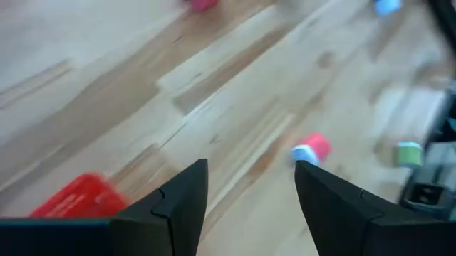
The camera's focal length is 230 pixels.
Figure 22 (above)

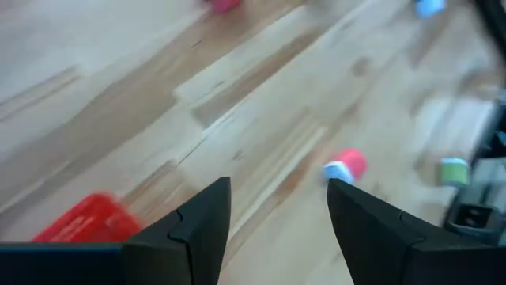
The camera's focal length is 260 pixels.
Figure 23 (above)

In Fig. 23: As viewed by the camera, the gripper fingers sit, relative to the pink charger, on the left.
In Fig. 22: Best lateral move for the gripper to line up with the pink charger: right.
